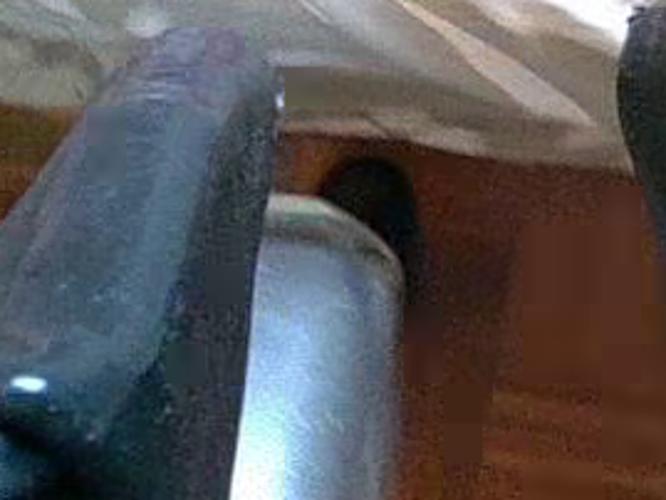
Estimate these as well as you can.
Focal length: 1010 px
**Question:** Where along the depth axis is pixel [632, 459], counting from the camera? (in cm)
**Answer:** 68.2 centimeters.

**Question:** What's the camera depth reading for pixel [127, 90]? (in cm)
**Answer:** 7.6 centimeters.

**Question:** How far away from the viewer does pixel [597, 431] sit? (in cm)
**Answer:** 68.1 centimeters.

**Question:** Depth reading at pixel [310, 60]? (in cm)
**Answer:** 28.9 centimeters.

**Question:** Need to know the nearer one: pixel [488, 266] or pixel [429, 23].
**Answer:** Pixel [429, 23].

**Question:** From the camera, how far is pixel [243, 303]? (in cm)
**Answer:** 8.4 centimeters.

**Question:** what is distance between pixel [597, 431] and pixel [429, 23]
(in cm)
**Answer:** 48.0 centimeters.

